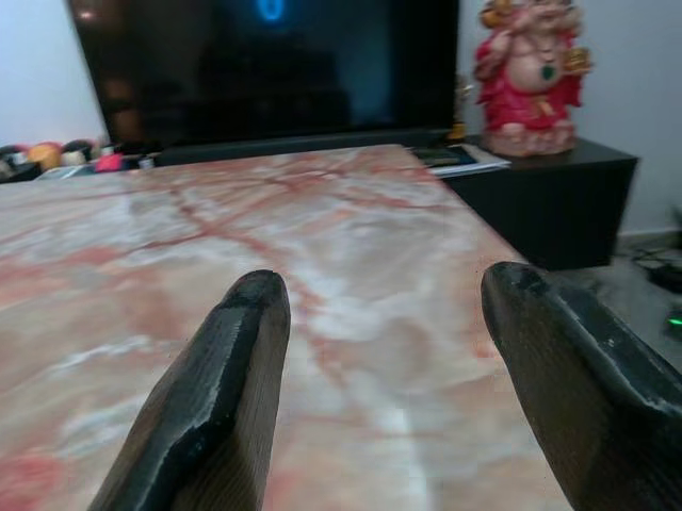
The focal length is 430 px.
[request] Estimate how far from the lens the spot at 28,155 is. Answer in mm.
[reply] approx. 1340 mm
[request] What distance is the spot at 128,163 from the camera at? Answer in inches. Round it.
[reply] approx. 49 in
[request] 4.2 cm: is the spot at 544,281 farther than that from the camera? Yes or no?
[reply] yes
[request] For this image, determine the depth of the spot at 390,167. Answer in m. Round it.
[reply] approx. 0.66 m
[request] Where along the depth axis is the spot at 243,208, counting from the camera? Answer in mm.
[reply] approx. 545 mm
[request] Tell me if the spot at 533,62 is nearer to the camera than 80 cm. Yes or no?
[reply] no
